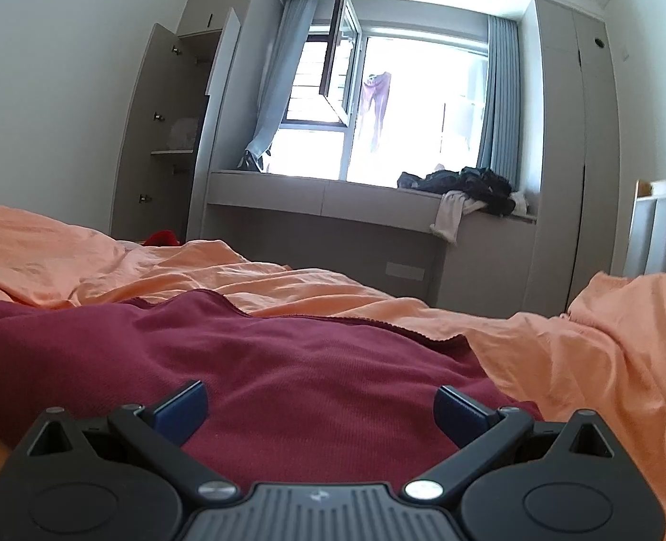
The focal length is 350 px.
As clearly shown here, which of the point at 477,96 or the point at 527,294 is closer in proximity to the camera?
the point at 527,294

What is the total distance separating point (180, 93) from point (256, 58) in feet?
1.941

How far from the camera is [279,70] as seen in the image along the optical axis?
223.9 centimetres

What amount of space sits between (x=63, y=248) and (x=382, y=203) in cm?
147.5

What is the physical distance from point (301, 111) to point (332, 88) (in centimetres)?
61.0

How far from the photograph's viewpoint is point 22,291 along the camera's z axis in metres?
0.306

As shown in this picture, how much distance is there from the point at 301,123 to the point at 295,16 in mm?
914

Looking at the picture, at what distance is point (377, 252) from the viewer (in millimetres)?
2326

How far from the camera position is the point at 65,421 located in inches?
2.43

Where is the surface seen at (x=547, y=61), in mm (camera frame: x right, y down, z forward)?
(1266, -1274, 1533)

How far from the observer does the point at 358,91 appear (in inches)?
94.05

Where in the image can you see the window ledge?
[317,194]

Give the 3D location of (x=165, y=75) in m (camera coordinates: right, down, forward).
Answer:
(-1.118, -1.370, 1.955)

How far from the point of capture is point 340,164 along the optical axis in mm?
2479

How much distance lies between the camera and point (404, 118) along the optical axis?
2.480m

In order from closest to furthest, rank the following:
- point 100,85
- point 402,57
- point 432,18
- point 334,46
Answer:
point 100,85, point 334,46, point 432,18, point 402,57

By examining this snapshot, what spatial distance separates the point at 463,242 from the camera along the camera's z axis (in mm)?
1706

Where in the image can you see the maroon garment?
[270,354]

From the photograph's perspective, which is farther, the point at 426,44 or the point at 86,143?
the point at 426,44
